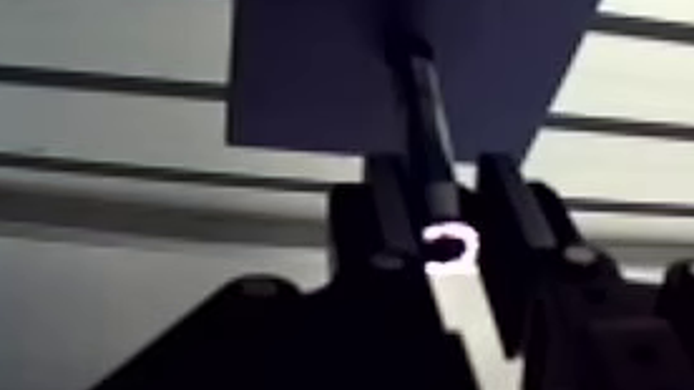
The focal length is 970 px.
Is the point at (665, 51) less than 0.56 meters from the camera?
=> yes
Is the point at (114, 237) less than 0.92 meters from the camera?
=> yes
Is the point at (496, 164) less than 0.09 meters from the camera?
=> no
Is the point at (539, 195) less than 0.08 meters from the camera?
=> no
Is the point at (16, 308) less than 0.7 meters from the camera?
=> yes
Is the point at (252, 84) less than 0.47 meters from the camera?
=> yes
